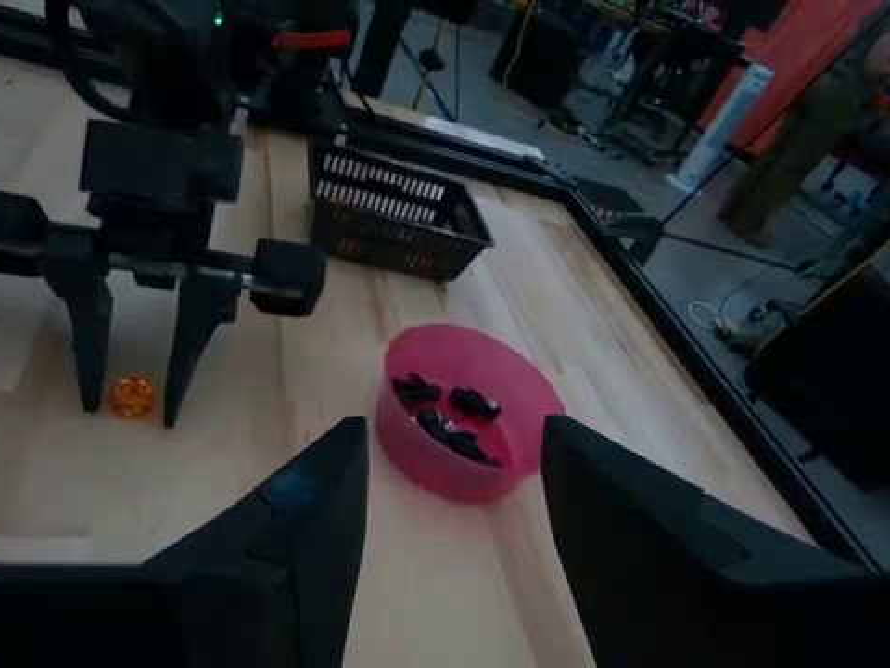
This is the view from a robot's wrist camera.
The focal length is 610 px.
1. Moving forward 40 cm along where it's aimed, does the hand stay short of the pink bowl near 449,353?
Nope
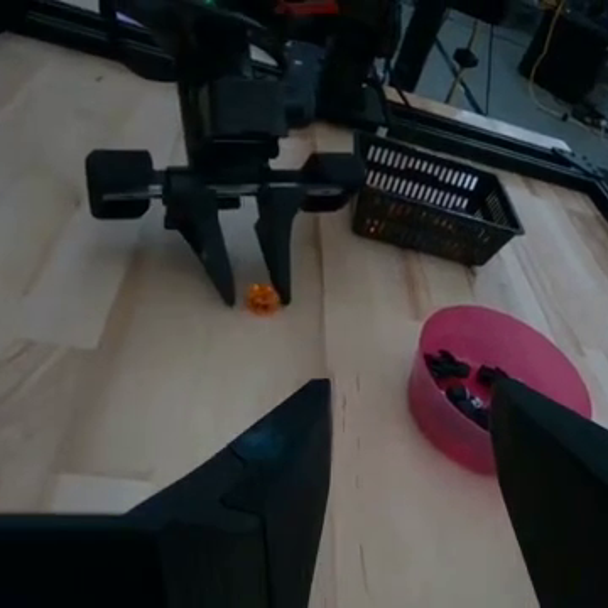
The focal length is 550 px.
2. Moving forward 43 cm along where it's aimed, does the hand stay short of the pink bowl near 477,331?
Nope
